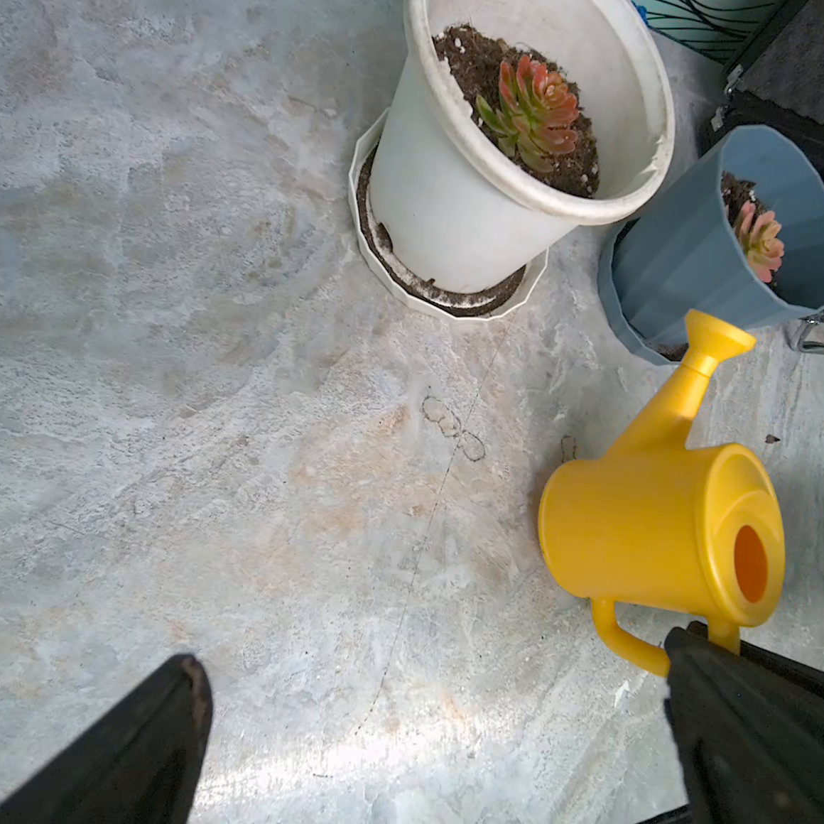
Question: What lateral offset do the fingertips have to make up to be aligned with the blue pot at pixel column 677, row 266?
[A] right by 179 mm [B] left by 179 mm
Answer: A

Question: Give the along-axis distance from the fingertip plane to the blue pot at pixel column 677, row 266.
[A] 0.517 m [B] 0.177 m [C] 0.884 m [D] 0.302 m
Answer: D

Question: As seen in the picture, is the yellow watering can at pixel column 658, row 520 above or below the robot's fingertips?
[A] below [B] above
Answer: B

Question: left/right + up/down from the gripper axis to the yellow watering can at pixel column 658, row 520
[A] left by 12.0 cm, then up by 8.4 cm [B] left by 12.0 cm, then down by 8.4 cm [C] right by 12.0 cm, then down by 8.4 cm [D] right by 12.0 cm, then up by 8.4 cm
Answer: C

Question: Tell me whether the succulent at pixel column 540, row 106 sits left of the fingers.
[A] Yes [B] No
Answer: B

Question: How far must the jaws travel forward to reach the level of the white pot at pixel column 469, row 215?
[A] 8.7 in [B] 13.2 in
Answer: A

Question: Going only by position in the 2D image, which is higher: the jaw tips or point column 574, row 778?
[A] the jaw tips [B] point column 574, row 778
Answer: A

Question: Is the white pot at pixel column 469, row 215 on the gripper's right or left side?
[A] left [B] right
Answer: B

